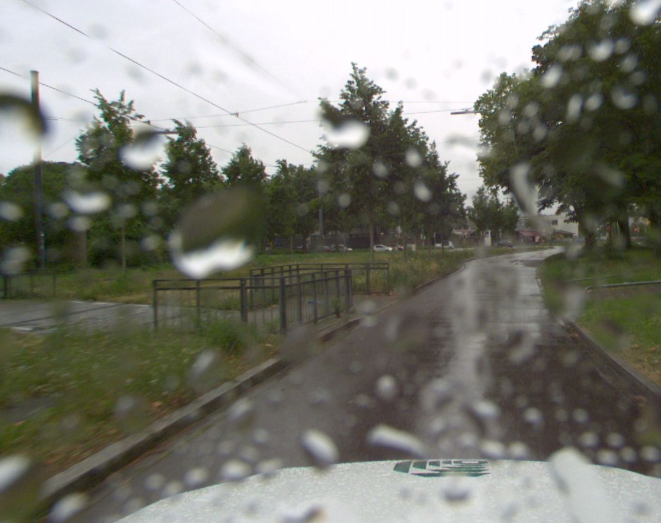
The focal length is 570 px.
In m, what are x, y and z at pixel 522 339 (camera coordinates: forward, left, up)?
(8.67, -3.05, -1.21)

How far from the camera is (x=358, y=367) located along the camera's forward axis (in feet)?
24.1

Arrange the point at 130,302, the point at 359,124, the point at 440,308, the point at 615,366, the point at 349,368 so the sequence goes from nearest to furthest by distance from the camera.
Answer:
the point at 615,366, the point at 349,368, the point at 440,308, the point at 130,302, the point at 359,124

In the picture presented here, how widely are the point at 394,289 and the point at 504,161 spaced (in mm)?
25977

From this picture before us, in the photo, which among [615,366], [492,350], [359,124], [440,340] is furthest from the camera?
[359,124]

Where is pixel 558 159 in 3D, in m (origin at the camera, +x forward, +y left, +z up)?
(22.60, -9.63, 4.20)

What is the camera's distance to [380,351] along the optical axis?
8.37 meters

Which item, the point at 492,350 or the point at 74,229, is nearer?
the point at 492,350

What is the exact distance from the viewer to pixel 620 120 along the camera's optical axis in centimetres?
2200

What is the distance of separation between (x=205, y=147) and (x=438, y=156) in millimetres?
12904

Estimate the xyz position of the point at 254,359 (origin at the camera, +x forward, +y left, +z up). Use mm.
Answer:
(7470, 856, -1198)

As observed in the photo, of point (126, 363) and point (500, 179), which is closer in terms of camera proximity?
point (126, 363)

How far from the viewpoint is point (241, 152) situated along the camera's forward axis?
3466cm

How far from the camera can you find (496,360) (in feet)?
23.8

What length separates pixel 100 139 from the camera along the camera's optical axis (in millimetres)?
22960

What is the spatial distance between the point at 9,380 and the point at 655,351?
732cm

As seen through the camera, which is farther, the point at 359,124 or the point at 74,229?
the point at 74,229

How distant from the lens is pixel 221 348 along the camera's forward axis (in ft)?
24.2

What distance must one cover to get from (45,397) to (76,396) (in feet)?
3.10

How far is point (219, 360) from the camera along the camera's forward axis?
7256 millimetres

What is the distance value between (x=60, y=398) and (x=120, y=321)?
3253 mm

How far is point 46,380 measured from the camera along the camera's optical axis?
22.1 ft

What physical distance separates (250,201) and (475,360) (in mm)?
27235
